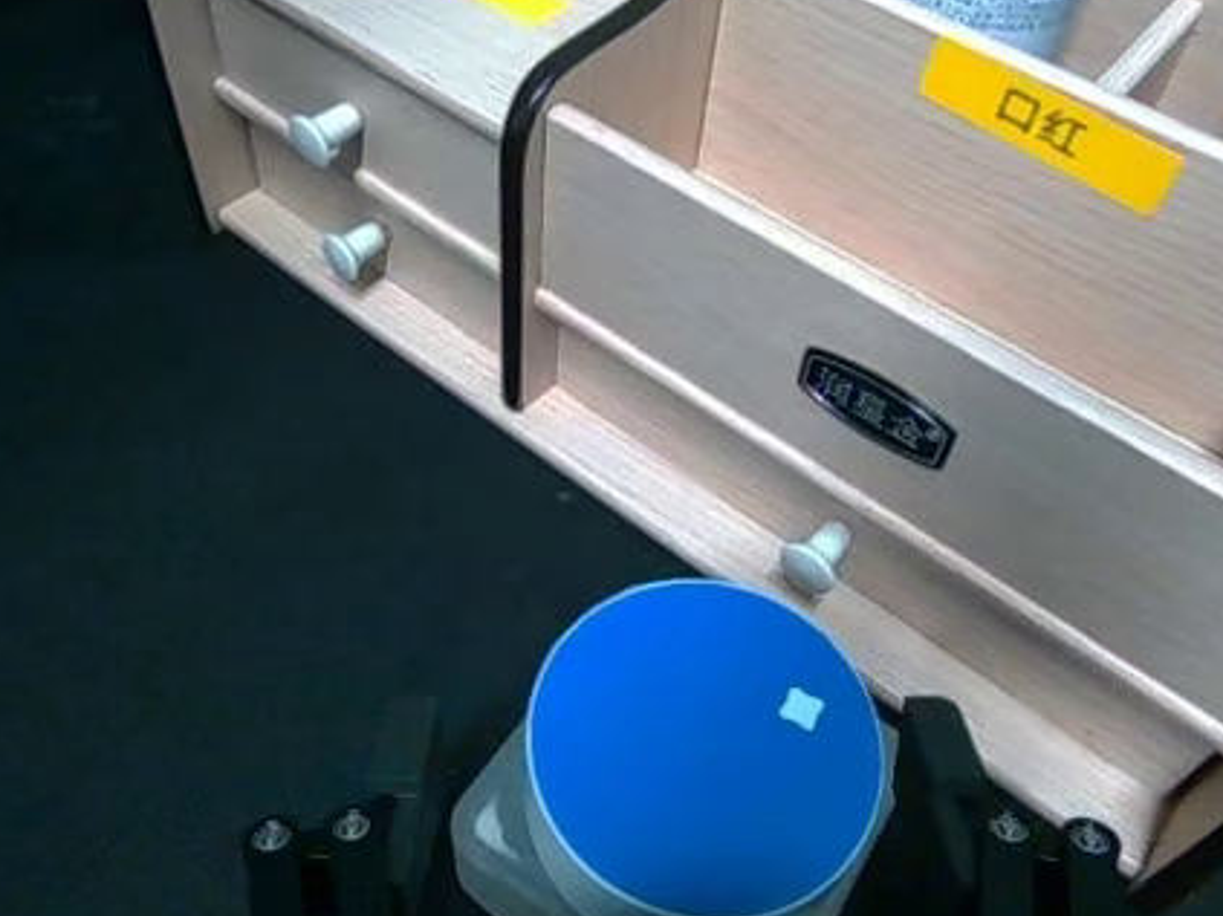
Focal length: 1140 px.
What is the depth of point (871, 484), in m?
0.212
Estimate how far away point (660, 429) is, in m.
0.253
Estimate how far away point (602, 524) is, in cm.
25.6
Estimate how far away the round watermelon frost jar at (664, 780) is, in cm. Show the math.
True span ≈ 5.3 cm
Edge pixels: (529, 700), (849, 891)
Span in the image = √((849 − 529)² + (891 − 700)²) = 373 px
Depth = focal length × true span ÷ span in the image = 1140 × 5.3 ÷ 373 = 16.2 cm
